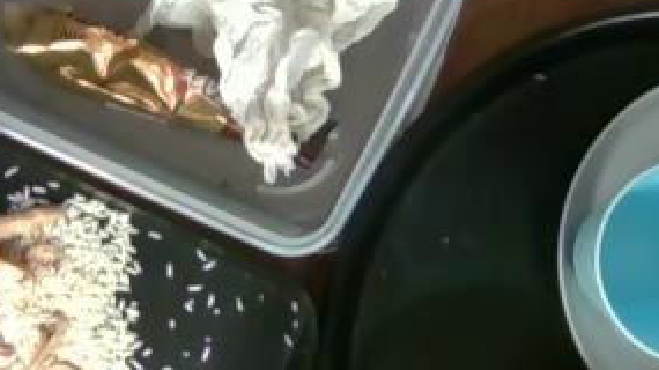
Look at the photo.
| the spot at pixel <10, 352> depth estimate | 35.8 cm. |
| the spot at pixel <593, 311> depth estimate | 34.8 cm. |
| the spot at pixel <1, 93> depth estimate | 37.7 cm. |
